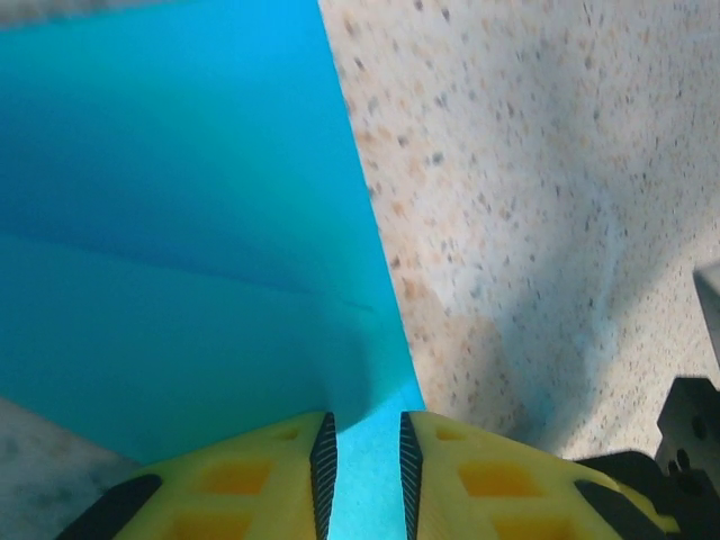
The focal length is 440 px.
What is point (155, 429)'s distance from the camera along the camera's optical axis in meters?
0.072

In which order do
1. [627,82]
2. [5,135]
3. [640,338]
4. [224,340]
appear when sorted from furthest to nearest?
[640,338]
[627,82]
[224,340]
[5,135]

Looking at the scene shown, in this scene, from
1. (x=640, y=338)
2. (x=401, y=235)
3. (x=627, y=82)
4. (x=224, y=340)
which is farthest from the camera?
(x=640, y=338)

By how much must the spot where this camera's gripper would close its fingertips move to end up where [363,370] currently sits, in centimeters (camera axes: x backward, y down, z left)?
(-0.6, -1.1, 0.0)

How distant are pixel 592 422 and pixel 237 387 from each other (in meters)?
0.167

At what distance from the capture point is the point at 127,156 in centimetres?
6.3

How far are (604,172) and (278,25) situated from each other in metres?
0.130

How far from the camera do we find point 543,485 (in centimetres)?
6.2

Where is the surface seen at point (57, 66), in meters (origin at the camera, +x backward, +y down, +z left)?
(-0.056, -0.026, 0.039)

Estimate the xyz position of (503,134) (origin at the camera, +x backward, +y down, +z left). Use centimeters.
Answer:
(-11.6, -3.6, -3.8)

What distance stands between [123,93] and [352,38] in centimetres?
4.3

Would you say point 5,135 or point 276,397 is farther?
point 276,397

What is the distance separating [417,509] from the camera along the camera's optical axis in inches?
2.98

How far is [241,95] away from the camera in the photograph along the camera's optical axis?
0.072 m

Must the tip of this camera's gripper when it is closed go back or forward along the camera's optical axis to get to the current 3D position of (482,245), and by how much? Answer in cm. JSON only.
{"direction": "forward", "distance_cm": 2.5}

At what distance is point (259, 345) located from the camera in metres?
0.082

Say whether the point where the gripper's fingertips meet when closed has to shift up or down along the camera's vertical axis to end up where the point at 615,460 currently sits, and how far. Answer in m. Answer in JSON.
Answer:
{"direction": "down", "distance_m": 0.019}

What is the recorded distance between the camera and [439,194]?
105 mm

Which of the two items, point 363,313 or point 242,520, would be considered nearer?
point 242,520

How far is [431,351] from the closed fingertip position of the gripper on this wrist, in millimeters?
29

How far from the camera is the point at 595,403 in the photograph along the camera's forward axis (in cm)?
18.5

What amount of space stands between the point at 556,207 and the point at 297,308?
0.095 m

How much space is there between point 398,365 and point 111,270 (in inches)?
2.60

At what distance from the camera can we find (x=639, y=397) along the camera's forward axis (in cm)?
21.8

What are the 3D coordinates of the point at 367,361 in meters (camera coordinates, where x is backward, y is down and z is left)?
(-0.099, 0.021, -0.002)

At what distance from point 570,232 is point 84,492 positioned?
14.7 centimetres
